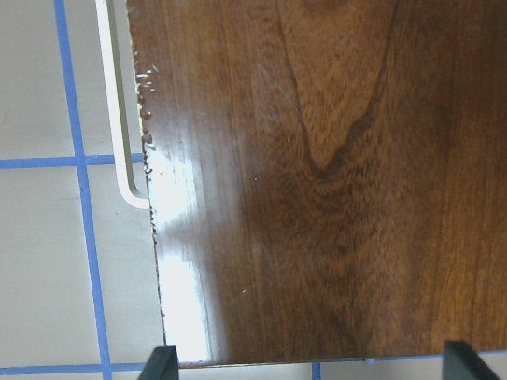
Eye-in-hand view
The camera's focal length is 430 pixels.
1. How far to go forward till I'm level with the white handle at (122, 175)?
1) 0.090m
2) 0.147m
2)
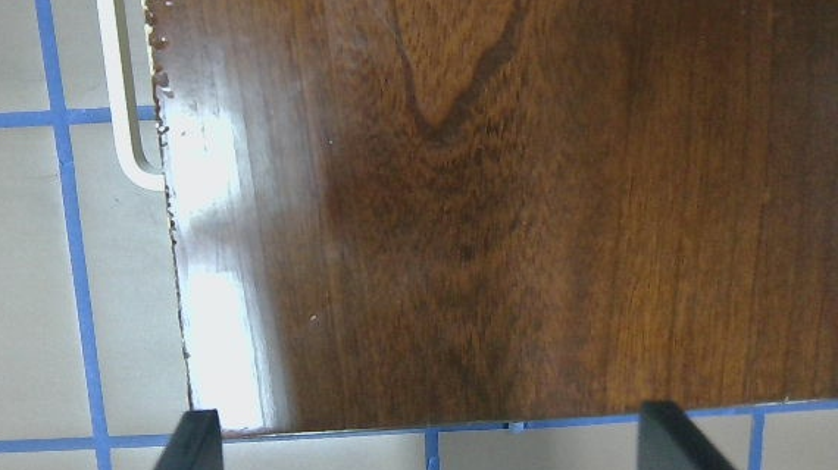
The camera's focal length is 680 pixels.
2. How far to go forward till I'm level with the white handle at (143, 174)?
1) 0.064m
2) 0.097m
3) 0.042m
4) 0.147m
4)
